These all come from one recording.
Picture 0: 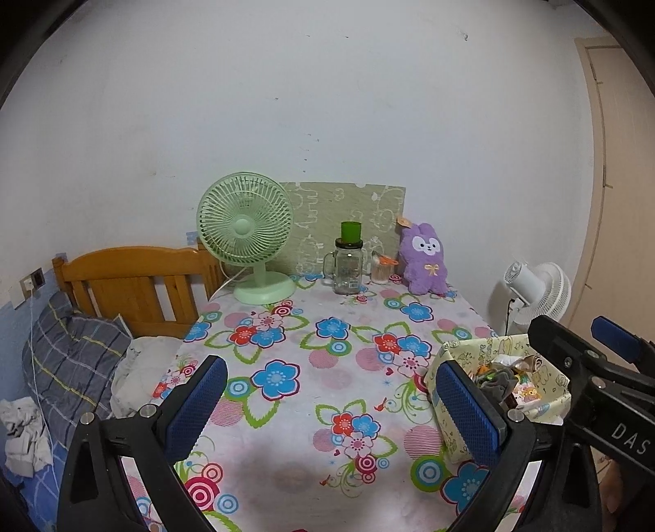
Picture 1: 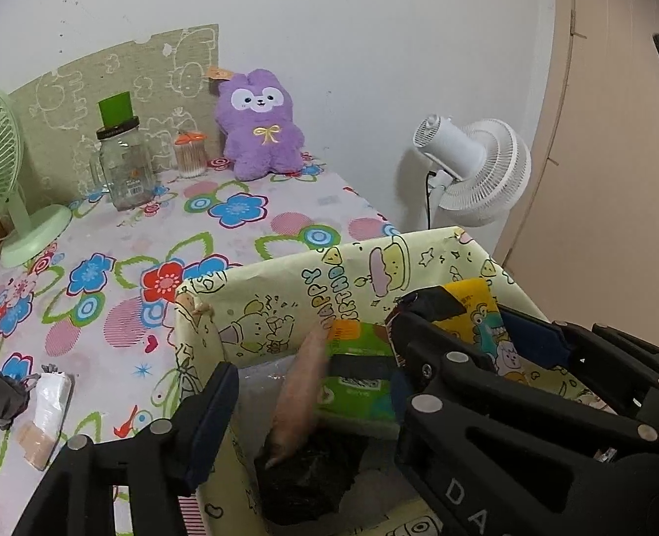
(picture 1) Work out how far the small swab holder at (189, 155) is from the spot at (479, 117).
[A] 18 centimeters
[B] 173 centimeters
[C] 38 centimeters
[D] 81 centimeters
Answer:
D
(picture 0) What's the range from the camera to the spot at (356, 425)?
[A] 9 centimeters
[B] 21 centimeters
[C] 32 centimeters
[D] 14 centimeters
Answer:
C
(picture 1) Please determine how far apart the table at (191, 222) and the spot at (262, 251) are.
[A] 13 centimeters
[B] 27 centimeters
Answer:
A
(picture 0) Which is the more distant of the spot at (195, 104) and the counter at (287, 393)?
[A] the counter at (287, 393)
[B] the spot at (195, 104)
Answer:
B
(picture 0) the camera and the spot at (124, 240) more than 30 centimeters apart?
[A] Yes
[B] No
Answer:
A
